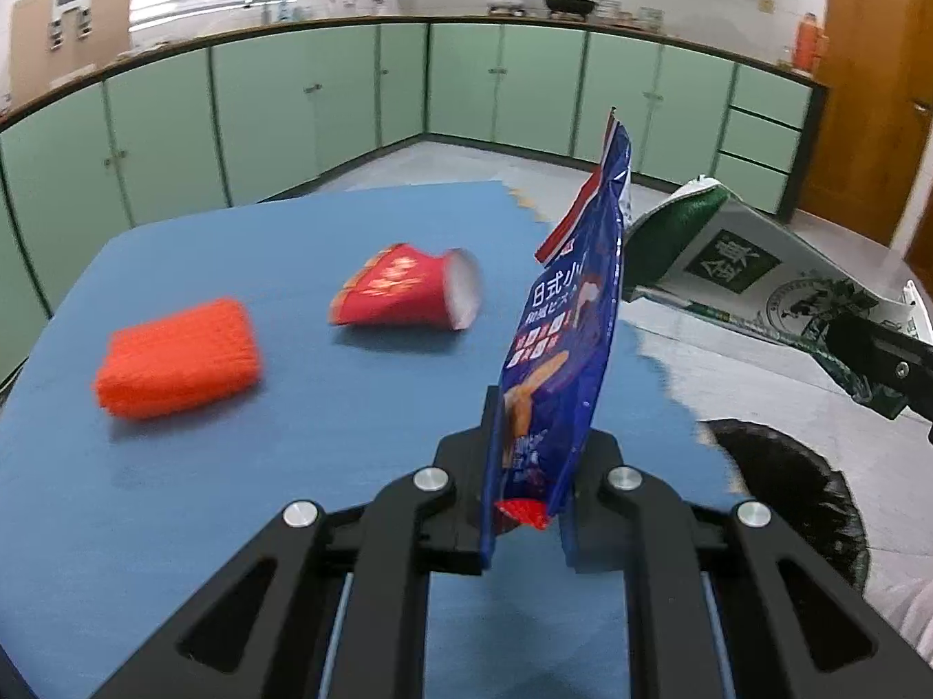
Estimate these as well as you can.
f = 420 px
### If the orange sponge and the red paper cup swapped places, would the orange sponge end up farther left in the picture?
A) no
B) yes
A) no

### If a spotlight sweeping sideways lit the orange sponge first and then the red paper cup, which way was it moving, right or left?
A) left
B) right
B) right

